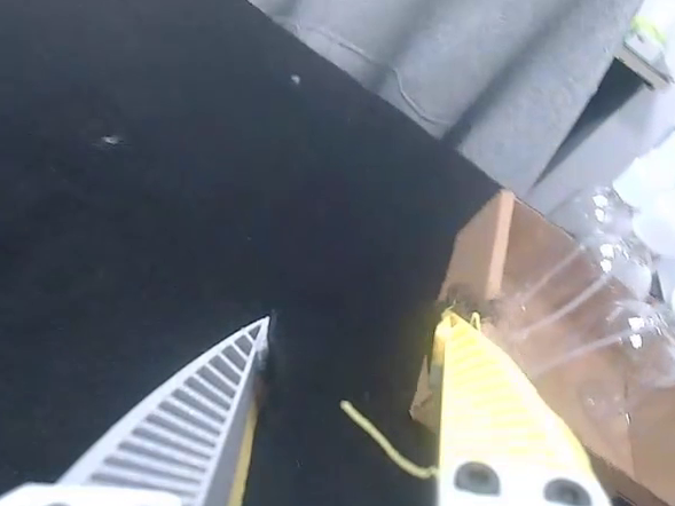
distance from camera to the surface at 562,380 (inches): 12.5
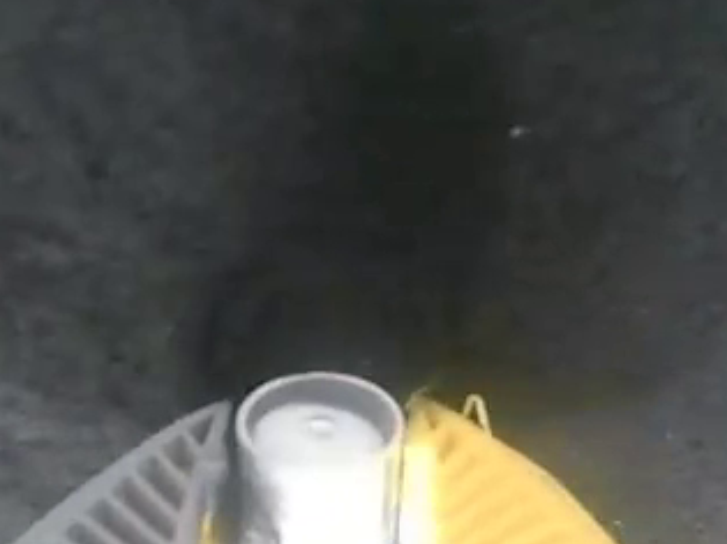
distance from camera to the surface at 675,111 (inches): 4.1
